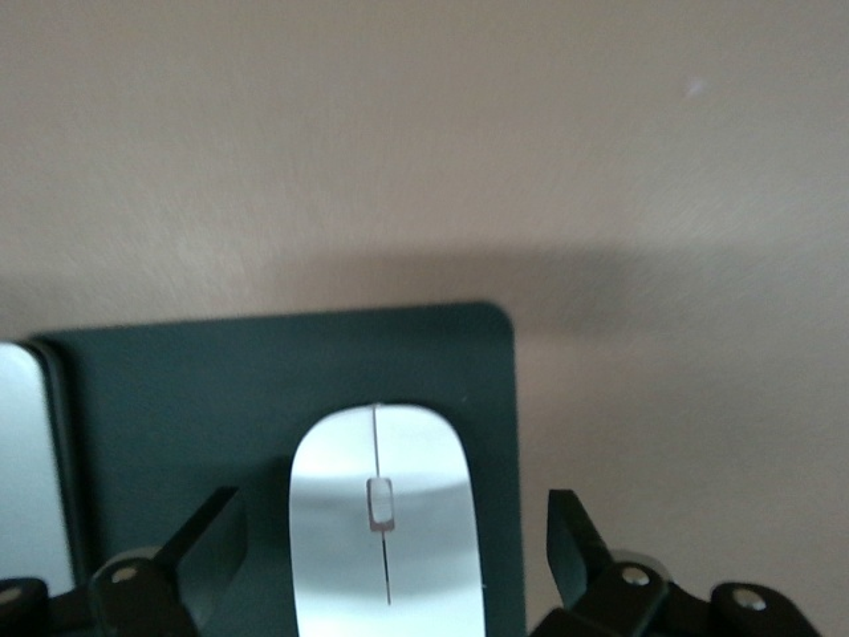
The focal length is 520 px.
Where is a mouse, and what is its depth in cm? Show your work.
Position in the image: (381, 500)
Endpoints: (290, 528), (475, 517)
Size in the image = √((475 - 290)² + (528 - 517)²) = 185 px
Physical size ≈ 6.0 cm
Depth = focal length × physical size / size in the image = 520 × 6.0 / 185 = 16.9 cm
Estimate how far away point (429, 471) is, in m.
0.167
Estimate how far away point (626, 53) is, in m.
0.173
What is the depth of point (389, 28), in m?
0.166
